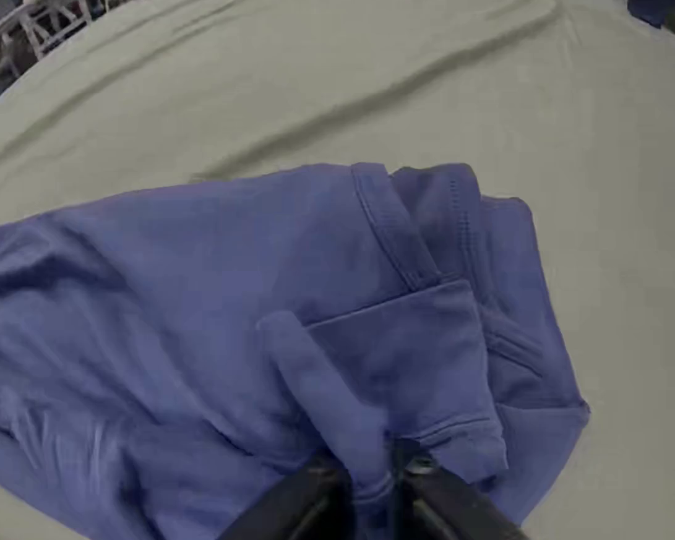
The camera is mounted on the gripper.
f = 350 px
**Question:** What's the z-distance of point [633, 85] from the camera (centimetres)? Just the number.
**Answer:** 26.0

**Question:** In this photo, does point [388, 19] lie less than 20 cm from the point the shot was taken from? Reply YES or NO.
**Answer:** NO

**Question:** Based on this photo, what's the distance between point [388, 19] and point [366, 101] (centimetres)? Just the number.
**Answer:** 21.6

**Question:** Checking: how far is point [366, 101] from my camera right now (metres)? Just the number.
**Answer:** 0.243

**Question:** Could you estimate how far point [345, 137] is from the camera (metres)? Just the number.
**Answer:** 0.220

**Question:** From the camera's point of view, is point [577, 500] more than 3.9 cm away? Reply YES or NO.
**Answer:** YES

